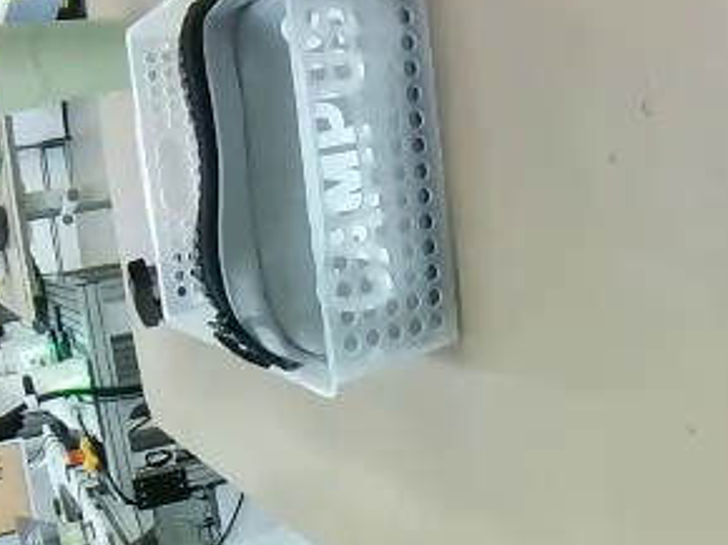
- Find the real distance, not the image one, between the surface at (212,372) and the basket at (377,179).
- Between the surface at (212,372) and the basket at (377,179), the distance is 463 mm.
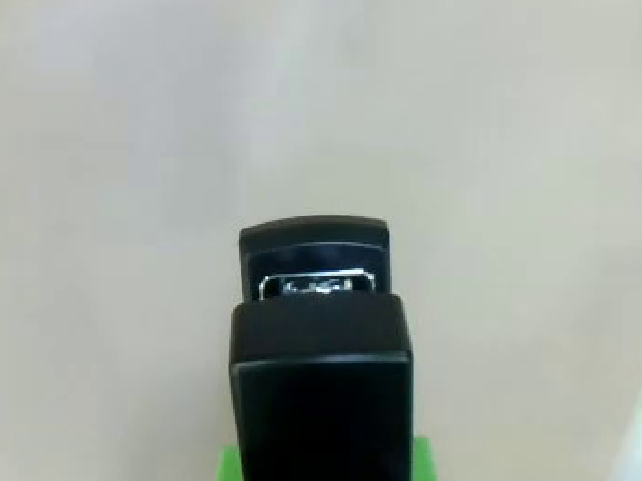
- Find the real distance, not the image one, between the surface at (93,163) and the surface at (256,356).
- Between the surface at (93,163) and the surface at (256,356), the distance is 177 mm.
